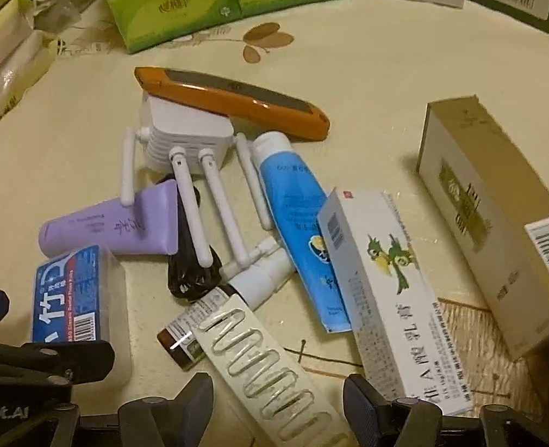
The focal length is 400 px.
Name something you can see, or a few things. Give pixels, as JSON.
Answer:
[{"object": "clear blister tray", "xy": [276, 391]}]

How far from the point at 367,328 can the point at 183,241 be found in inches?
4.64

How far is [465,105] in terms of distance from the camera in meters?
0.216

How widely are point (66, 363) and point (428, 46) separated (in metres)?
0.398

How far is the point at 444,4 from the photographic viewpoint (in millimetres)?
412

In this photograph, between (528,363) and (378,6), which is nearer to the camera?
(528,363)

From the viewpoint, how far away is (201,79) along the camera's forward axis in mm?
277

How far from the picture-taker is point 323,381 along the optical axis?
0.194 metres

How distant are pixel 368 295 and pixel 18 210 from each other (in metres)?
0.301

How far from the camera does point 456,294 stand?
21.2 cm

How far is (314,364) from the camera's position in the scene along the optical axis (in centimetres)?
20.0

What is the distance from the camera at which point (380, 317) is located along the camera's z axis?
0.171m

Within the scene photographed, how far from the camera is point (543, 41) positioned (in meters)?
0.365

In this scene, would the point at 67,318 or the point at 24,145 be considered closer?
the point at 67,318

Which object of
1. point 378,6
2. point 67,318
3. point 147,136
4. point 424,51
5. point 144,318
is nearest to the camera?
point 67,318

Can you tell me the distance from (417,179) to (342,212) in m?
0.086

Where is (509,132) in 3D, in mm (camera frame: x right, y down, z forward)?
(185, -79, 281)

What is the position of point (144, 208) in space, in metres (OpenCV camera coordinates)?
(-0.079, -0.010, 0.242)
